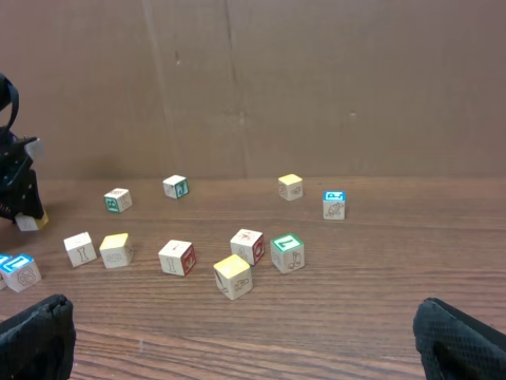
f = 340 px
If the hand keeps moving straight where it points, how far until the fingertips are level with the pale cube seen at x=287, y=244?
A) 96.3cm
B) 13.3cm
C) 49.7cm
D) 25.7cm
D
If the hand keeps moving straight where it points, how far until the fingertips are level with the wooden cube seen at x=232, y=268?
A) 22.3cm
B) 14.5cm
A
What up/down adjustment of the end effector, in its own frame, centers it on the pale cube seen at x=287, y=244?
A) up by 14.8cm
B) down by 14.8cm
B
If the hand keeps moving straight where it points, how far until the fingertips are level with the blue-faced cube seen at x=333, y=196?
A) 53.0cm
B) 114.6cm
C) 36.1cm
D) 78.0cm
C
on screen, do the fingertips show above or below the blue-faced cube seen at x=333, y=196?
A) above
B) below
B
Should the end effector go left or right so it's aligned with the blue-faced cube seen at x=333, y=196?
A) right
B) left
A
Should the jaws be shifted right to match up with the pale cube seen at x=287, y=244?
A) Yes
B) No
A
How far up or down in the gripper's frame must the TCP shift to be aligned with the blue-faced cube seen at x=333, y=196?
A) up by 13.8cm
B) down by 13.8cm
B
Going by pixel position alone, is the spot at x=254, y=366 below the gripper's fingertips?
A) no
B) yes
B
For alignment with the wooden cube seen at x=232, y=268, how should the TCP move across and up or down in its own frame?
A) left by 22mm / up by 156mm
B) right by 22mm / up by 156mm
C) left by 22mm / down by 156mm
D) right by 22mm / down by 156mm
C
